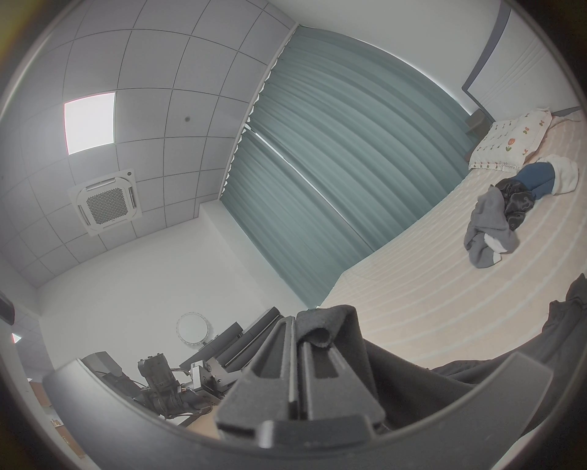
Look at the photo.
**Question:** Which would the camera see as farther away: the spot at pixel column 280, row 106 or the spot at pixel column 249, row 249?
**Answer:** spot at pixel column 249, row 249

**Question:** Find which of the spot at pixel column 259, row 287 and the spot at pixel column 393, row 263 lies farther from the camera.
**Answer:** spot at pixel column 259, row 287

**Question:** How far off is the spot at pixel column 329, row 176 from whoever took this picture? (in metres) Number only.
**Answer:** 1.7

